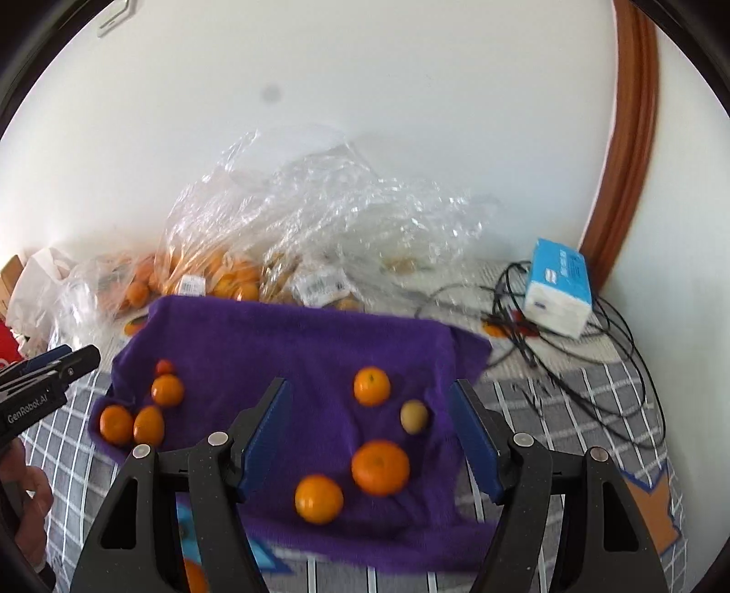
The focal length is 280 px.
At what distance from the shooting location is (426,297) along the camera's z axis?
32.6 centimetres

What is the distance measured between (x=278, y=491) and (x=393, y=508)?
3.42 inches

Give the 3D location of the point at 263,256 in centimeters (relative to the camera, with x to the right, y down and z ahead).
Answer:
(-13.8, -7.1, 34.2)

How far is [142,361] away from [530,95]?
0.584 m

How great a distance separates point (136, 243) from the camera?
368 millimetres

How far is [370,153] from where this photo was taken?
31.8cm

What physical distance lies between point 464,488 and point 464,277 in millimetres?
241

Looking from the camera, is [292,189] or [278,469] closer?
[278,469]

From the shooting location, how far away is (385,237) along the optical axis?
322 mm

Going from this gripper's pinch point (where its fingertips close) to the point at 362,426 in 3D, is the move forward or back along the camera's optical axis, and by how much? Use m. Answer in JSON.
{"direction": "forward", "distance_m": 0.089}

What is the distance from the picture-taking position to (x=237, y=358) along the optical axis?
26.4 centimetres

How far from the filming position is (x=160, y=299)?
280 mm

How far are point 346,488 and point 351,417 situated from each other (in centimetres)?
6.1

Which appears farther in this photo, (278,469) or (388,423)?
(388,423)

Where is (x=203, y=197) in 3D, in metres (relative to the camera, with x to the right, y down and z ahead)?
(-0.210, -0.142, 0.288)

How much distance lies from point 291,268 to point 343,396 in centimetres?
15.8

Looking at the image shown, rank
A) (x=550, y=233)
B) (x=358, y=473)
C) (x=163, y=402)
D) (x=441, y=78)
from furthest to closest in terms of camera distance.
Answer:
(x=550, y=233)
(x=441, y=78)
(x=163, y=402)
(x=358, y=473)

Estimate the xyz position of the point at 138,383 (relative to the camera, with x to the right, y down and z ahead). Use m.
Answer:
(-0.249, 0.078, 0.218)

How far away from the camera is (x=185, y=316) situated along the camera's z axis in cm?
27.9

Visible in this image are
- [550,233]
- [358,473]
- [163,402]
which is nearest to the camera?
[358,473]

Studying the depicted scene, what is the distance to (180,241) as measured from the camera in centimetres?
32.0

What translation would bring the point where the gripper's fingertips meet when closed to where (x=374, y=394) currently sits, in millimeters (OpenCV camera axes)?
(3, 31, 90)

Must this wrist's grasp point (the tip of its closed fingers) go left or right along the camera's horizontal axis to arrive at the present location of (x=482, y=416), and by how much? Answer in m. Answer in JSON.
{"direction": "right", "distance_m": 0.035}

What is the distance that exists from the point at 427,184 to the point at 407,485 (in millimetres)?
287

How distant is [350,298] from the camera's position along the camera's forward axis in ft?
0.973

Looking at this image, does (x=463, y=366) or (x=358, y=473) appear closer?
(x=358, y=473)

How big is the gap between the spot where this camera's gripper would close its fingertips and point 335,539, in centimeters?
10.9
